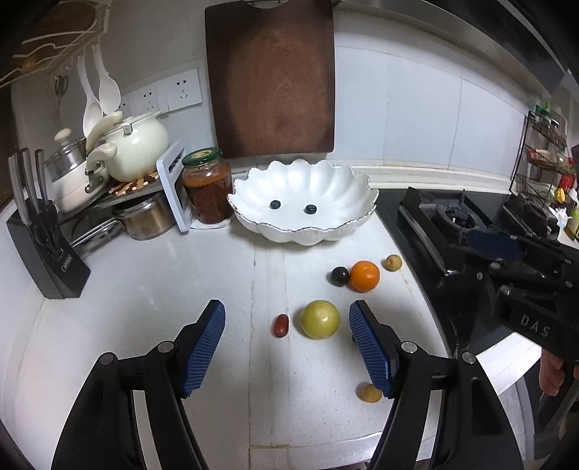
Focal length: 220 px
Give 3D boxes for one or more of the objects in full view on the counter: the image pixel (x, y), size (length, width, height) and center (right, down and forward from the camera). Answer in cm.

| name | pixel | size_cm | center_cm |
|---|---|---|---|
| green round fruit | [320, 319] | [4.2, 3.5, 4.4] | [3.6, 10.5, 24.7] |
| dark purple fruit | [339, 276] | [2.6, 1.7, 2.5] | [7.3, 6.2, 31.1] |

